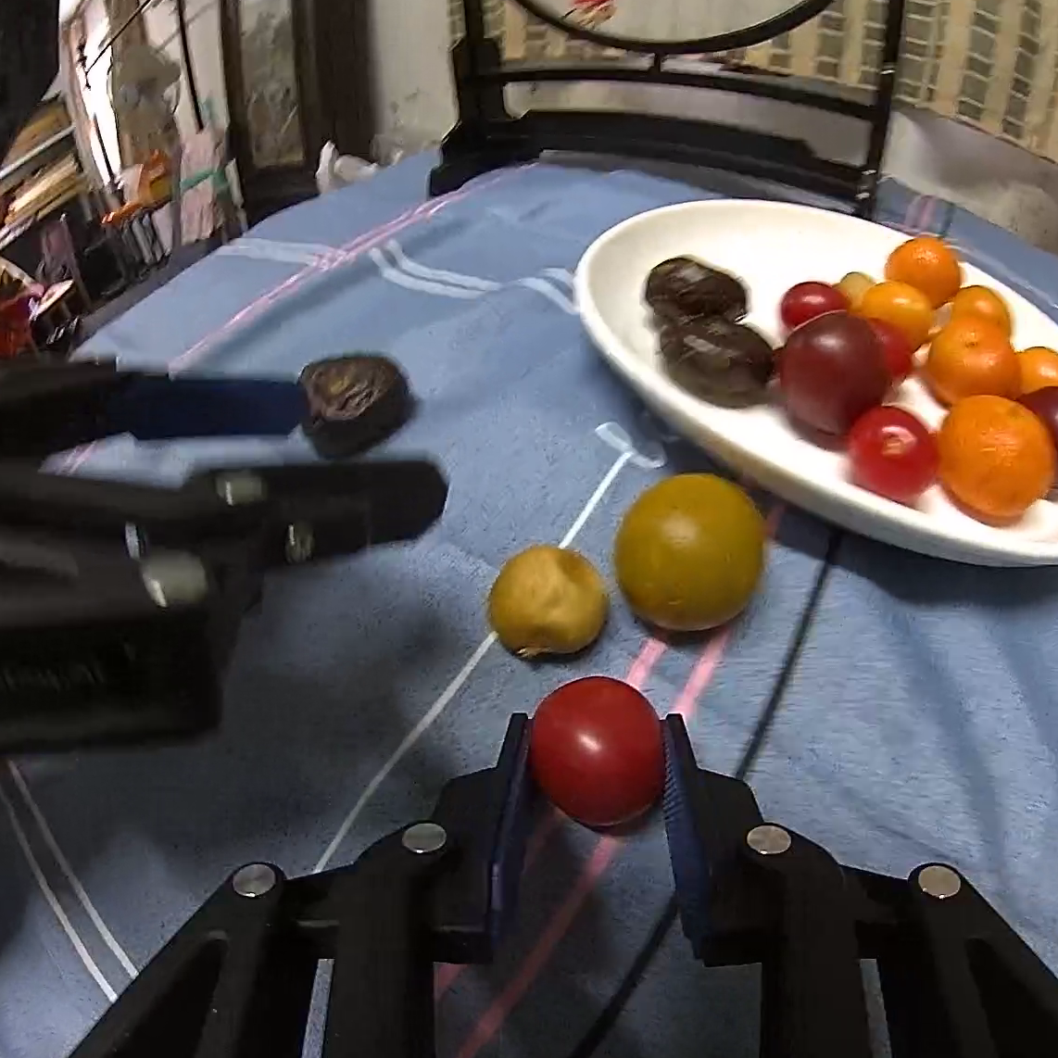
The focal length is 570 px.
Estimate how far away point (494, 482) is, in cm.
17.9
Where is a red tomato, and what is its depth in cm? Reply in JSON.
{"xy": [597, 736], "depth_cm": 10.7}
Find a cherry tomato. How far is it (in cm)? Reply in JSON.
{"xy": [890, 447], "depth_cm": 14.5}
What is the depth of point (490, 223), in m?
0.316
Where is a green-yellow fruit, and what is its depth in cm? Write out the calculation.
Pixel: (546, 602)
Endpoints: (487, 607), (606, 594)
Size in the image = √((606 − 487)² + (607 − 594)²) = 120 px
Actual size ≈ 2.9 cm
Distance = focal length × actual size ÷ size in the image = 570 × 2.9 ÷ 120 = 13.8 cm
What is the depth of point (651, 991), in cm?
9.7
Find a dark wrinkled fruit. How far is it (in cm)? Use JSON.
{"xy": [715, 359], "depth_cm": 17.6}
